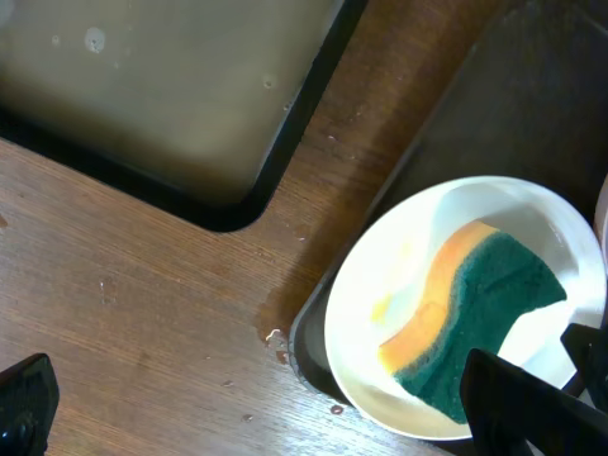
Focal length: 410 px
- Taking the white plate at pixel (383,271) as the fixed target, in which direction, right or left, must the sponge travel within the frame?
Options: right | left
- left
- Is advancing the gripper 6 cm enough to take its fingertips past the sponge?
Options: No | Yes
- No
